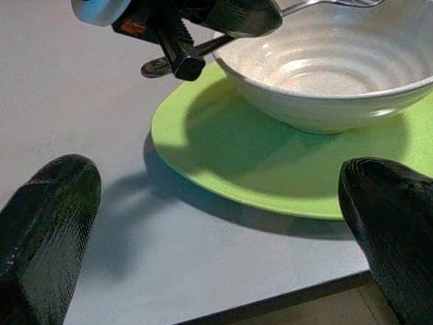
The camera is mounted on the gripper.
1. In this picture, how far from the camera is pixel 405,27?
Pixel 405,27 sits about 9.7 in away.
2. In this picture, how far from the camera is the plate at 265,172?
The plate at 265,172 sits about 8.9 in away.
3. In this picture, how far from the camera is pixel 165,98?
Pixel 165,98 sits about 11.6 in away.
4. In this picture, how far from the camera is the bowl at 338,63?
The bowl at 338,63 sits about 10.9 in away.
